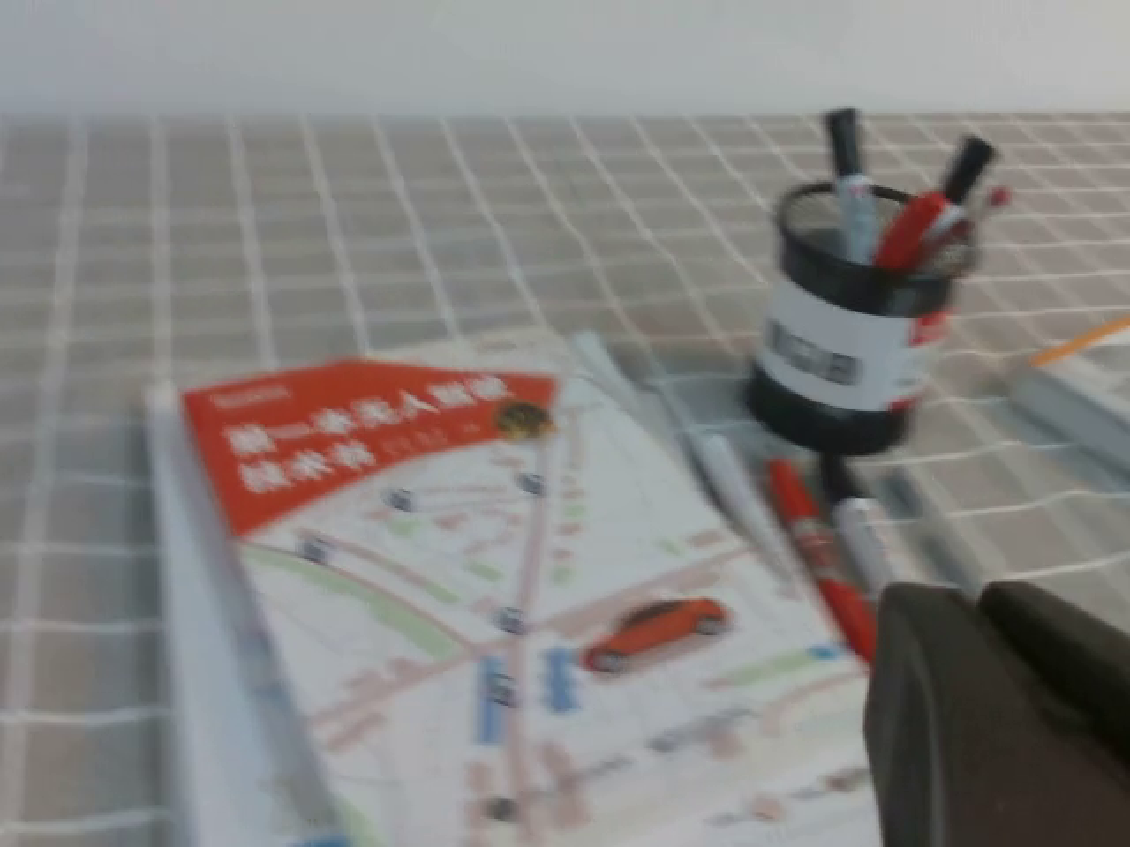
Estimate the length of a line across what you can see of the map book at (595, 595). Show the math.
Real size ≈ 21.7 cm
Endpoints: (226, 621), (802, 581)
Size in pixels = √((802 − 226)² + (621 − 581)²) = 577 px
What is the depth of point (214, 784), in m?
0.33
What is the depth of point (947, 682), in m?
0.10
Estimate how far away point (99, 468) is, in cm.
45.4
